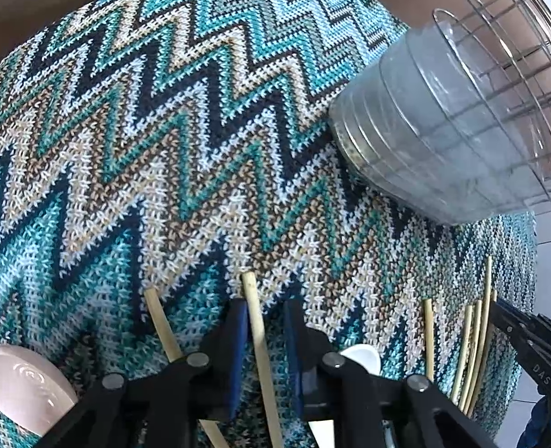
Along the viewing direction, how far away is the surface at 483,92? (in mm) 74
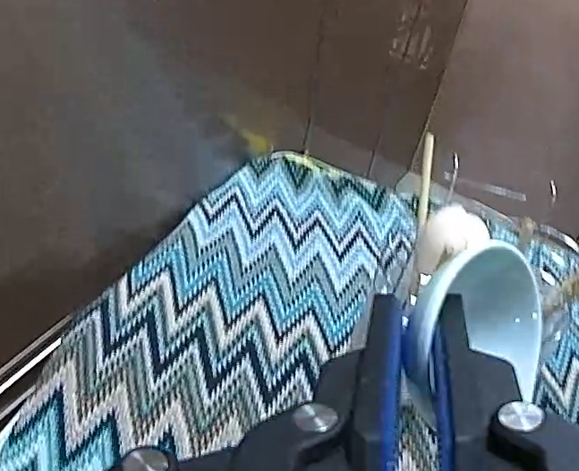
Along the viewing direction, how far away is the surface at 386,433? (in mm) 80
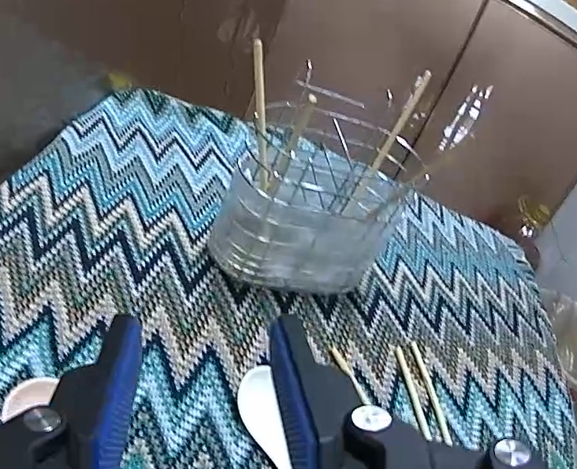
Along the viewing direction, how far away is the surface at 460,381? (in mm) 408
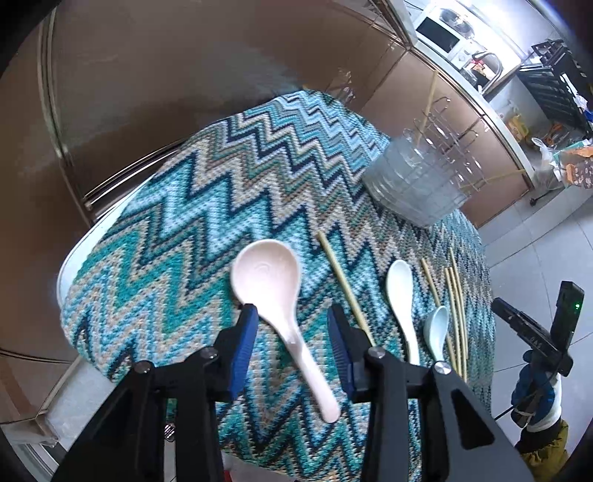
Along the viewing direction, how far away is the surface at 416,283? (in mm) 247
